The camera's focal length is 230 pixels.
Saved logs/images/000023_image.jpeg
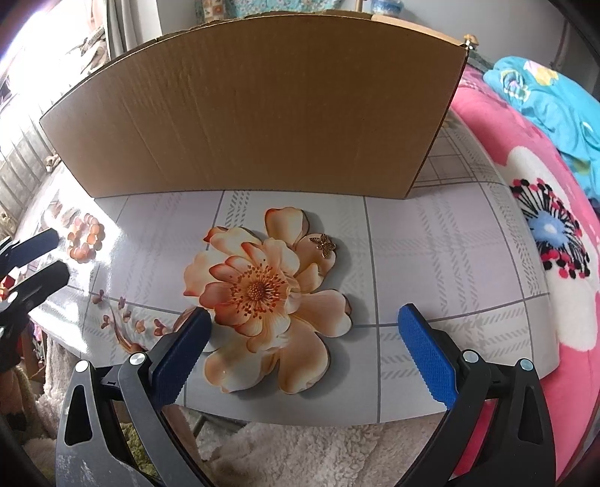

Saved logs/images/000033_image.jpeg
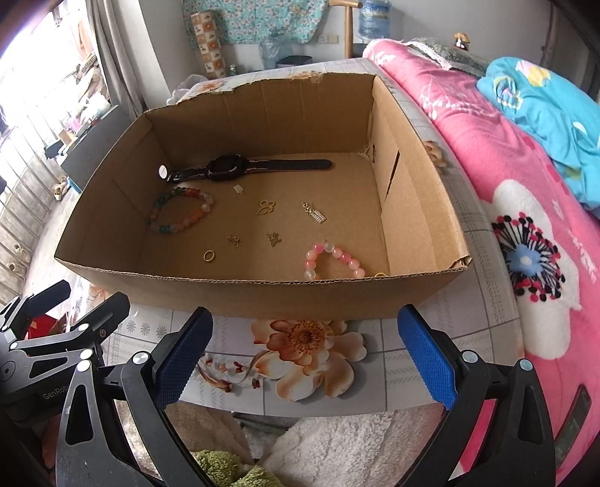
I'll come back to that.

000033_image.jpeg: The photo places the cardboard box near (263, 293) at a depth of 10.2 cm.
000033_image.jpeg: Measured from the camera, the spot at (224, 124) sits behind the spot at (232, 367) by 10.7 cm.
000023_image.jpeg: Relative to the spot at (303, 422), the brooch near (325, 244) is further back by 4.5 cm.
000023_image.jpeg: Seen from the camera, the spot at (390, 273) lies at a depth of 11.7 cm.
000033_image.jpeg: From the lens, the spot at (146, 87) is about 113.1 cm away.
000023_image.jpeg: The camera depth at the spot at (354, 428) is 7.7 cm.
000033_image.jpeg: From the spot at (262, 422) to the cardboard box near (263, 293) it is 56.6 cm.
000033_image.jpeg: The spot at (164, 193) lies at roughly 30.3 cm from the camera.
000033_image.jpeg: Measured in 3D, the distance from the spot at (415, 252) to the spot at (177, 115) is 33.2 cm.
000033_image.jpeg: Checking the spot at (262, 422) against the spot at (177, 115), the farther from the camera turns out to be the spot at (262, 422).
